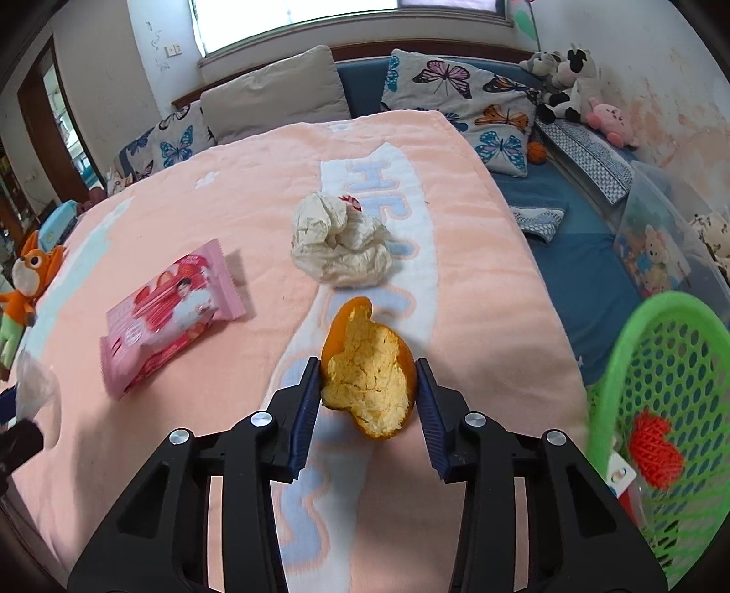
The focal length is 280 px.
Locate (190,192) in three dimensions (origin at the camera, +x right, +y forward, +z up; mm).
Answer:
(-241, 311, 139)

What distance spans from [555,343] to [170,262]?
311mm

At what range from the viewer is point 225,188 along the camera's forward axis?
294mm

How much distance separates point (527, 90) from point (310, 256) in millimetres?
1156

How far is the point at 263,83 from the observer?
2.577ft

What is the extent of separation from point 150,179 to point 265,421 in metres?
0.611

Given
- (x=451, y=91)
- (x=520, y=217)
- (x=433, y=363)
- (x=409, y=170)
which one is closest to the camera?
(x=433, y=363)

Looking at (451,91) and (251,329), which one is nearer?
(251,329)

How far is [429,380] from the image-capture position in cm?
10.1

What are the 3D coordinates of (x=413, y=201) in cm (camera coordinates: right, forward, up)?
(3.8, 22.2, 7.7)

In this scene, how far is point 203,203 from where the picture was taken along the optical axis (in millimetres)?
280

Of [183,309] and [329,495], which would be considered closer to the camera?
[329,495]

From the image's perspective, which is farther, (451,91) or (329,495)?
(451,91)

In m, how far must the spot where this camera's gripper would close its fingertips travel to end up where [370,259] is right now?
0.063

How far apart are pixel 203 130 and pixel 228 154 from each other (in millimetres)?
879

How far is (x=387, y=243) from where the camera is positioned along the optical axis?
19.4cm

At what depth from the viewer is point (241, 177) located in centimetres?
30.3

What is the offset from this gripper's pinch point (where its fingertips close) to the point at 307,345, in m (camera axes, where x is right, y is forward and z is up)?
(-0.035, 0.023, 0.008)

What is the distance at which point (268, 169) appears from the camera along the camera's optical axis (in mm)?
300

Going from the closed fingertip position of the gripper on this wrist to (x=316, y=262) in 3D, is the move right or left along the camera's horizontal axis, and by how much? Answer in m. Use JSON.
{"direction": "left", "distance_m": 0.028}

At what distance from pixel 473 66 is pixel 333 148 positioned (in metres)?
0.903

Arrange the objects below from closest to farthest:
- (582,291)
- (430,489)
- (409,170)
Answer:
(430,489) < (409,170) < (582,291)

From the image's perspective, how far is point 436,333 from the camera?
0.480 feet

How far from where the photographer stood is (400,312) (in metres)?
0.158

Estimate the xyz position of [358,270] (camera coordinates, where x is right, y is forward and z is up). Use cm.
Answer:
(-0.5, 15.5, 1.3)

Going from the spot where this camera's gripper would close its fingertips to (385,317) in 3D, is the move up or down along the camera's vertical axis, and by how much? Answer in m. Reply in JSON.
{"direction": "up", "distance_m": 0.024}

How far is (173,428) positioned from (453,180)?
0.953ft
